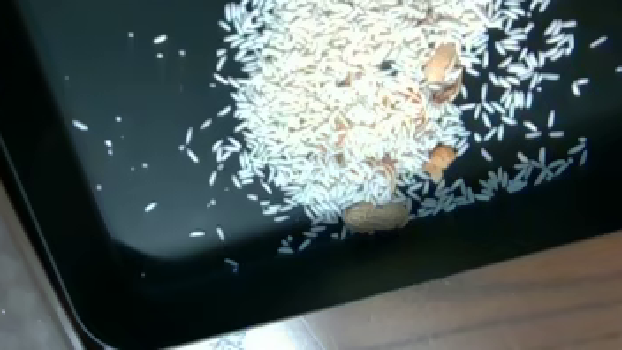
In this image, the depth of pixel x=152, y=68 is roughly 23 centimeters.
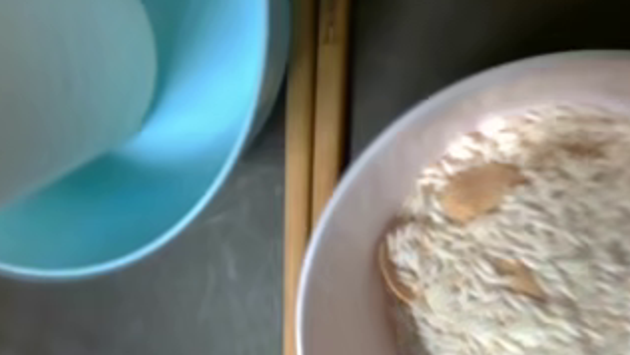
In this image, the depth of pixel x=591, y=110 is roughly 14 centimeters.
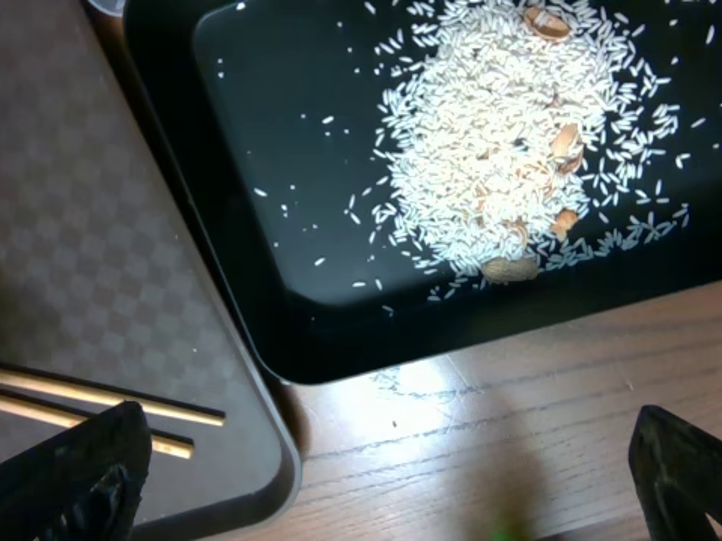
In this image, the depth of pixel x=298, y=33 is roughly 23 centimeters.
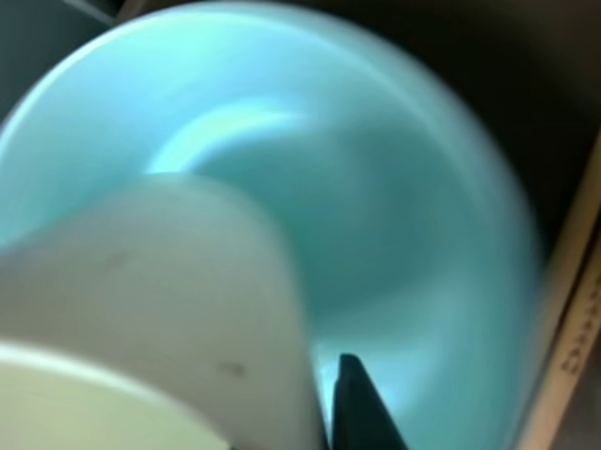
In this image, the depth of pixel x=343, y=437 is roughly 7 centimeters.
